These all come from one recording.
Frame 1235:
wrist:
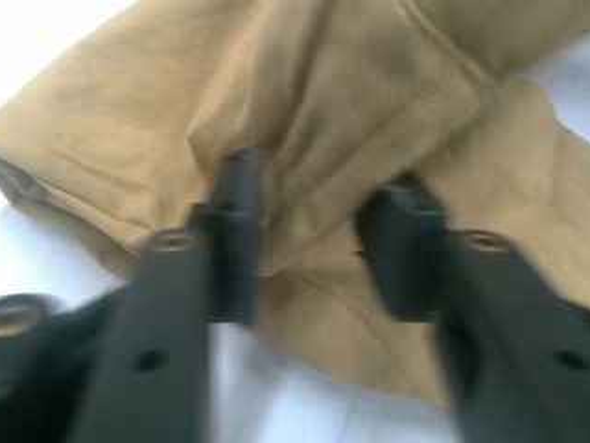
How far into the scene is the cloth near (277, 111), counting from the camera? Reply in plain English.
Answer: The cloth near (277, 111) sits 9.7 centimetres from the camera.
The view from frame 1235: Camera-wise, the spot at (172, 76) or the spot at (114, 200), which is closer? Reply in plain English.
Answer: Between the spot at (172, 76) and the spot at (114, 200), the one more in the foreground is the spot at (114, 200).
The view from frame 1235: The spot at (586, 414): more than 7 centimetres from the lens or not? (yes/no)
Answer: no
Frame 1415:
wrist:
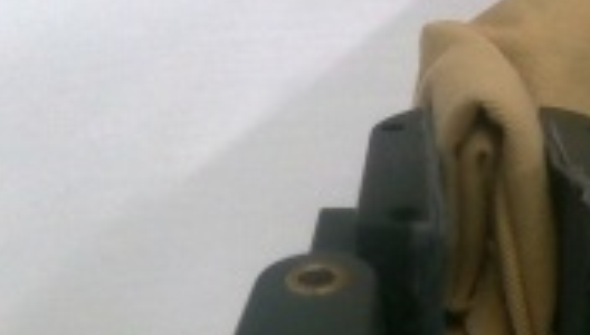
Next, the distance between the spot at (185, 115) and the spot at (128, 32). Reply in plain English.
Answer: Between the spot at (185, 115) and the spot at (128, 32), the distance is 2.9 centimetres.
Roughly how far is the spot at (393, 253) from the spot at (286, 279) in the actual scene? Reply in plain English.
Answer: From the spot at (393, 253) to the spot at (286, 279) it is 1.3 centimetres.
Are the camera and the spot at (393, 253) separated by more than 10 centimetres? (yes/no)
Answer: no
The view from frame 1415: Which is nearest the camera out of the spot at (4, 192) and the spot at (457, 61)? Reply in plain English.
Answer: Depth-wise, of the spot at (4, 192) and the spot at (457, 61), the nearer is the spot at (457, 61).
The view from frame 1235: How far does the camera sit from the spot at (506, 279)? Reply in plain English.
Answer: The range from the camera to the spot at (506, 279) is 6.9 centimetres.
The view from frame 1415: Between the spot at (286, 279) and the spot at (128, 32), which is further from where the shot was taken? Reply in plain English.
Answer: As for the spot at (128, 32) and the spot at (286, 279), the farther away is the spot at (128, 32).
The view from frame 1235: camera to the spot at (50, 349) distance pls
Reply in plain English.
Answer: The z-distance from the camera to the spot at (50, 349) is 5.3 centimetres.
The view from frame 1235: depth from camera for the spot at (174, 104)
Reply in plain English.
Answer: The picture puts the spot at (174, 104) at a depth of 13.6 centimetres.
